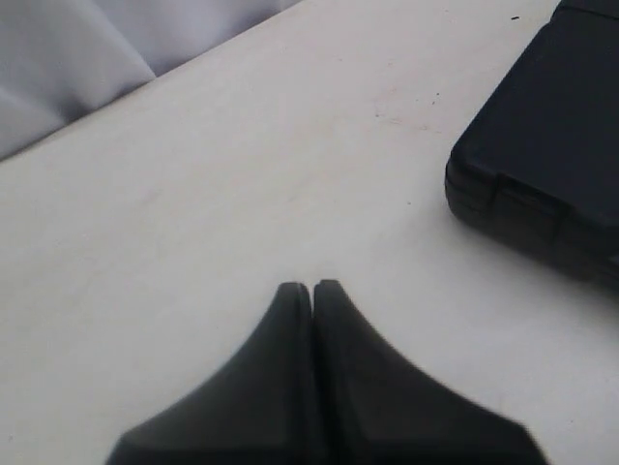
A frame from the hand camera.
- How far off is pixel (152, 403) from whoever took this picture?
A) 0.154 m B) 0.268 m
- B) 0.268 m
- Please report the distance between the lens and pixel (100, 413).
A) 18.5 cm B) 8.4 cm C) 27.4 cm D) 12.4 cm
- C) 27.4 cm
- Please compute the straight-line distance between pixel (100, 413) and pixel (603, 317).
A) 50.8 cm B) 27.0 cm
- B) 27.0 cm
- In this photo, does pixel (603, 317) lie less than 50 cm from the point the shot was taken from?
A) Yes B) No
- A) Yes
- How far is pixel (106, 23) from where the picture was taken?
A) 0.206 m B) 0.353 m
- B) 0.353 m
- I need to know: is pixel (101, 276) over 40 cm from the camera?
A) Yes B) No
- B) No
